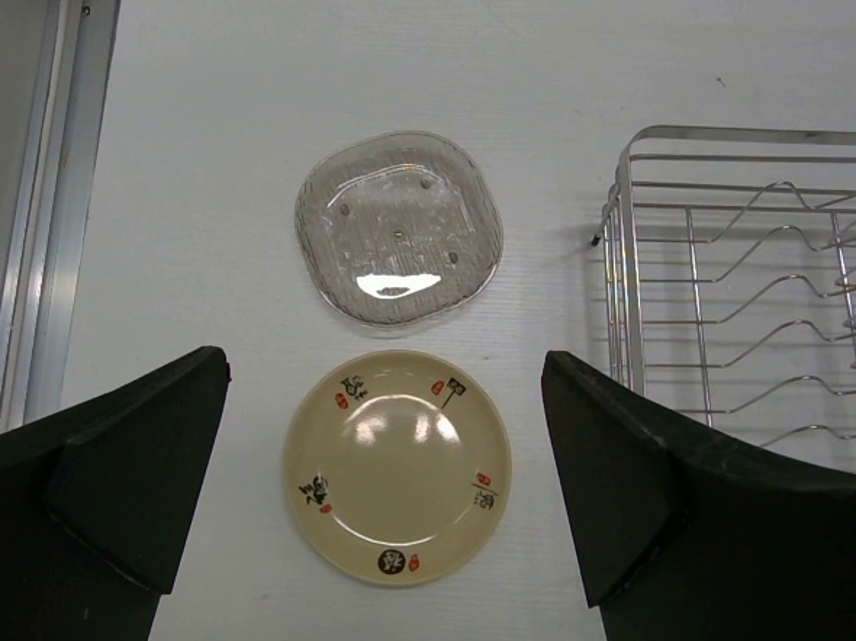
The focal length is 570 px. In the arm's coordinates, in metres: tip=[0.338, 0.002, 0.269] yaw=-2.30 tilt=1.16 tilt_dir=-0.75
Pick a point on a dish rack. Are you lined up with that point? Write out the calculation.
Dish rack: pixel (736, 234)
Spot straight below the gripper: (379, 423)
Error right in the picture: about 0.272 m
Error up in the picture: about 0.144 m
Picture right, in the arm's axes = (cos(yaw), sin(yaw)) = (cos(-2.30), sin(-2.30)) = (-0.666, -0.746)
Picture up, in the arm's axes = (-sin(yaw), cos(yaw)) = (0.746, -0.666)
Move = error right * picture right + error up * picture up = 0.272 * (-0.666, -0.746) + 0.144 * (0.746, -0.666) = (-0.074, -0.299) m
Target = tip + move = (0.338, 0.002) + (-0.074, -0.299) = (0.264, -0.297) m
Distance to move = sqrt((-0.074)^2 + (-0.299)^2) = 0.308 m
Lined up (within 0.02 m)? 0.308 >= 0.02, so no
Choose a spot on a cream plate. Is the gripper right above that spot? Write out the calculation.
Cream plate: pixel (398, 460)
Spot straight below the gripper: (379, 423)
Error right in the picture: about 0.013 m
Error up in the picture: about -0.025 m
Picture right, in the arm's axes = (cos(yaw), sin(yaw)) = (cos(-2.30), sin(-2.30)) = (-0.666, -0.746)
Picture up, in the arm's axes = (-sin(yaw), cos(yaw)) = (0.746, -0.666)
Move = error right * picture right + error up * picture up = 0.013 * (-0.666, -0.746) + (-0.025) * (0.746, -0.666) = (-0.027, 0.007) m
Target = tip + move = (0.338, 0.002) + (-0.027, 0.007) = (0.311, 0.009) m
Distance to move = sqrt((-0.027)^2 + 0.007^2) = 0.028 m
Lined up (within 0.02 m)? 0.028 >= 0.02, so no
